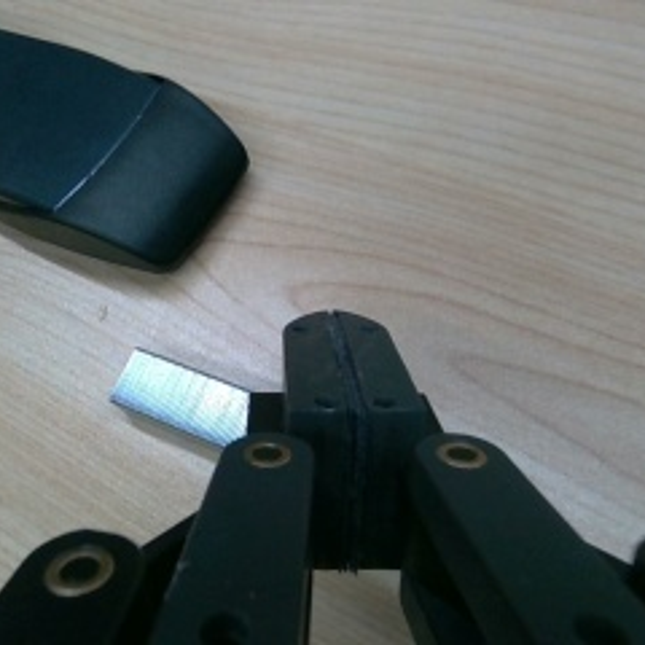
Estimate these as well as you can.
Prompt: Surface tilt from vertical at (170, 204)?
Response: 60 degrees

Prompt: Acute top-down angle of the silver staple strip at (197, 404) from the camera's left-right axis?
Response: 21 degrees

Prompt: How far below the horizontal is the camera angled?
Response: 65 degrees

